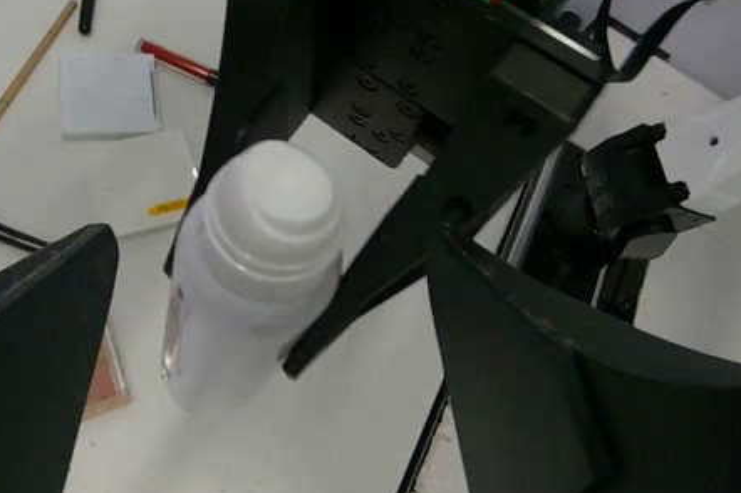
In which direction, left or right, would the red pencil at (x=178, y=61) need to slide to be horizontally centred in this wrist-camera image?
Right.

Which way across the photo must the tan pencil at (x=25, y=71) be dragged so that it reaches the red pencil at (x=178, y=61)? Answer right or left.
Right.

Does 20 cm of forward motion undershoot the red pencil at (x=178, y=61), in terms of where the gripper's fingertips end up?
Yes.

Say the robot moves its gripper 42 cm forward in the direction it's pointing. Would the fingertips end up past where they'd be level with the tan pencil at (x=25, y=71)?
Yes.

